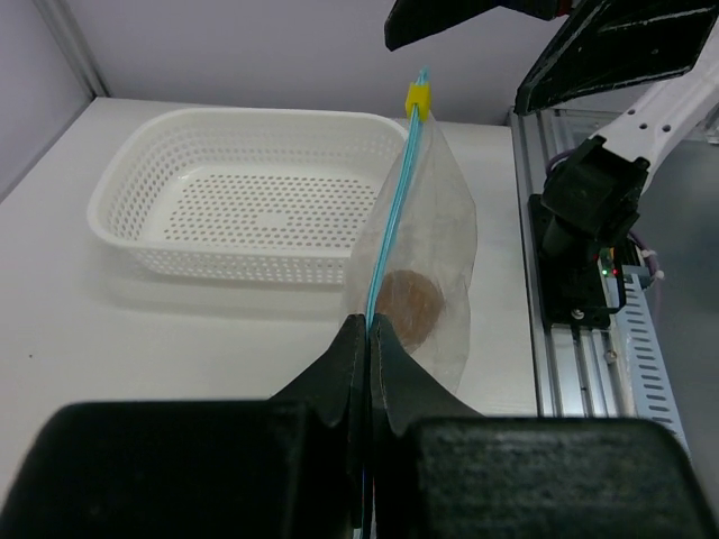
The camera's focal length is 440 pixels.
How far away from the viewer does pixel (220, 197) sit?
~59.2 centimetres
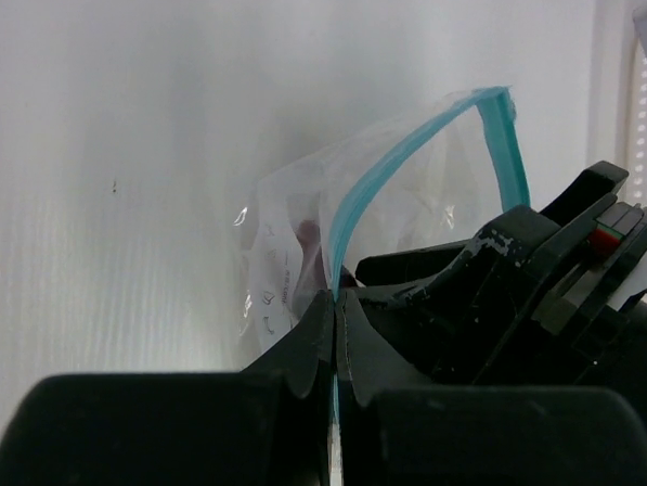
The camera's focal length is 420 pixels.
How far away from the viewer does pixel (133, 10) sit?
~20.4 centimetres
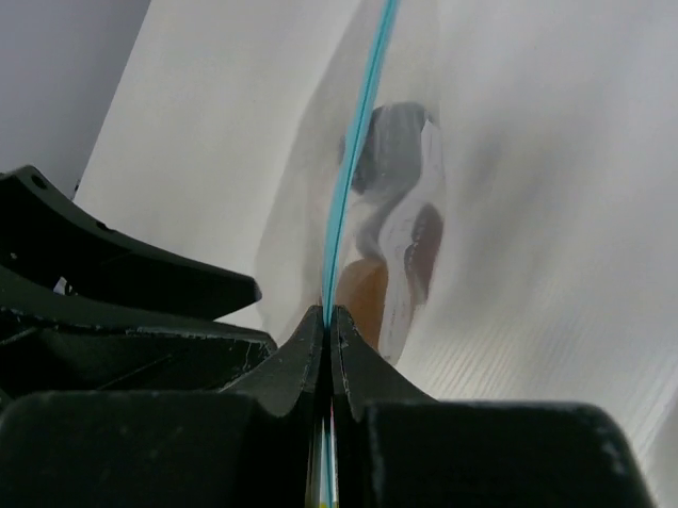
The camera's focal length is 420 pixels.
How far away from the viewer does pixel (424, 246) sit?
~33.8 centimetres
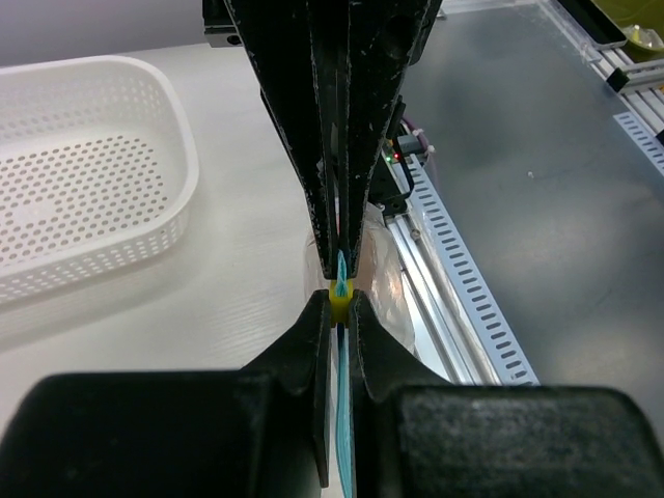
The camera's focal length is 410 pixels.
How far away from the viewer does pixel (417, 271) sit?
~45.5 centimetres
